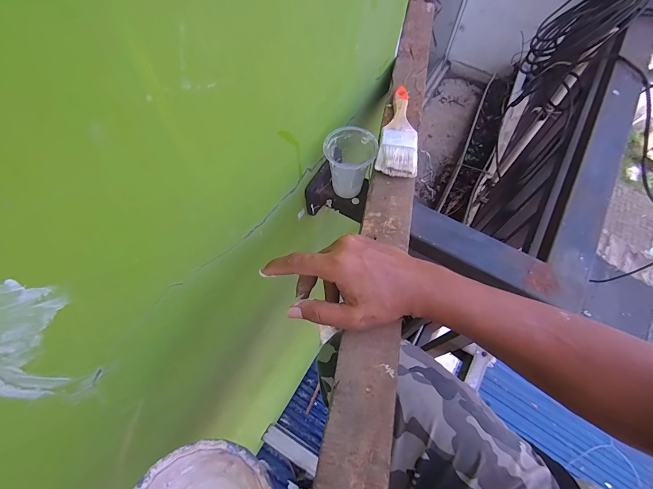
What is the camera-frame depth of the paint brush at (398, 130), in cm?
45.2
